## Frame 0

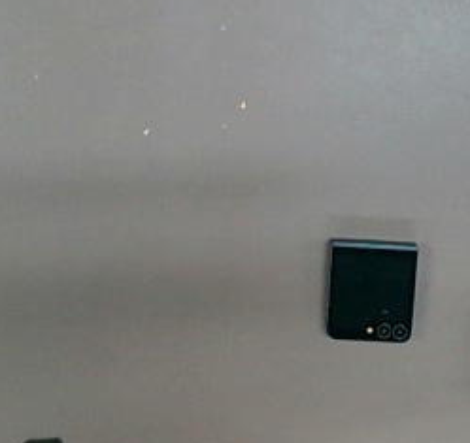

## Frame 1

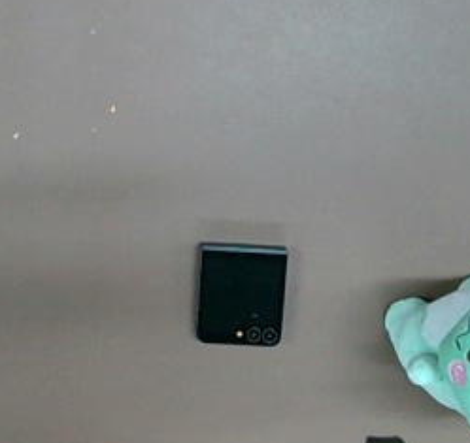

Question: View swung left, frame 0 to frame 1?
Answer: no

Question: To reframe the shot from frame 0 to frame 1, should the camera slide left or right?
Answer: right

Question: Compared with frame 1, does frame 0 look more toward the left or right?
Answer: left

